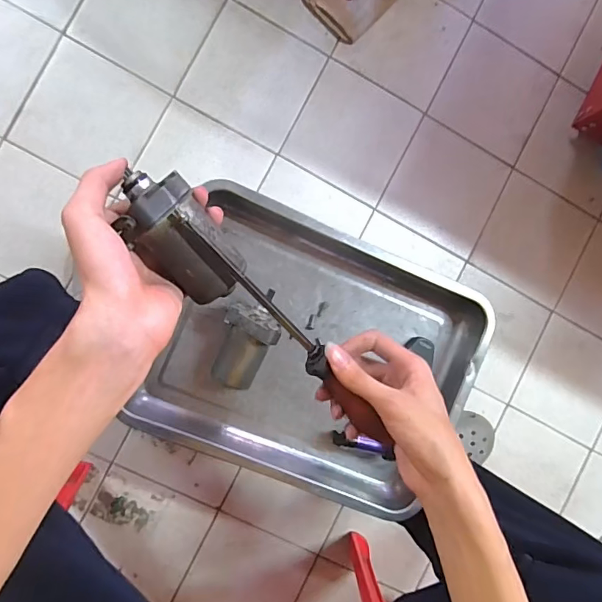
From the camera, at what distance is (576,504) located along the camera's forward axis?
926mm

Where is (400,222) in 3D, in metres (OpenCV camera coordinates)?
(0.185, -0.145, 0.874)

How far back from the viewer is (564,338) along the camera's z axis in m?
0.92

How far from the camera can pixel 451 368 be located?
59.1cm

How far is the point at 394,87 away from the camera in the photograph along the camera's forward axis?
0.87 metres

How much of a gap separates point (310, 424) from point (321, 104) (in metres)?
0.57

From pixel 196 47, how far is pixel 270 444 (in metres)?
0.68

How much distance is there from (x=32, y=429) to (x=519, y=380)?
2.863ft

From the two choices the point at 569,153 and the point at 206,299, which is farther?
the point at 569,153

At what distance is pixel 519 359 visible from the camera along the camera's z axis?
0.91m

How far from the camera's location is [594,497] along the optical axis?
0.93m

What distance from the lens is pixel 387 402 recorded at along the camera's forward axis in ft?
1.10

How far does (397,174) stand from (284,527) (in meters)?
0.68

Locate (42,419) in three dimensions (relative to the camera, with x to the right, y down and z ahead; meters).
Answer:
(-0.142, 0.065, 0.259)

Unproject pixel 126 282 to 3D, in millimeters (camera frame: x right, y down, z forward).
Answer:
(-102, -11, 277)

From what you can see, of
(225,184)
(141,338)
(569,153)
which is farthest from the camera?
(569,153)

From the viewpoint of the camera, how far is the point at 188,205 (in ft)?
1.06

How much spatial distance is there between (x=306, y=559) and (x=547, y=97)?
3.245ft

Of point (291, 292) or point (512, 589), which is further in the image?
point (291, 292)

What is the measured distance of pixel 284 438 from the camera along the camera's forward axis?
58.3 centimetres

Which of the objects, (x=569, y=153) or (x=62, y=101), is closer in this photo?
(x=62, y=101)

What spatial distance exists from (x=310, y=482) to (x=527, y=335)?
1.896 ft

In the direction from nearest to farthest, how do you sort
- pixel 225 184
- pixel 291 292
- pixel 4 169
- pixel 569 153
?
pixel 225 184 → pixel 291 292 → pixel 4 169 → pixel 569 153
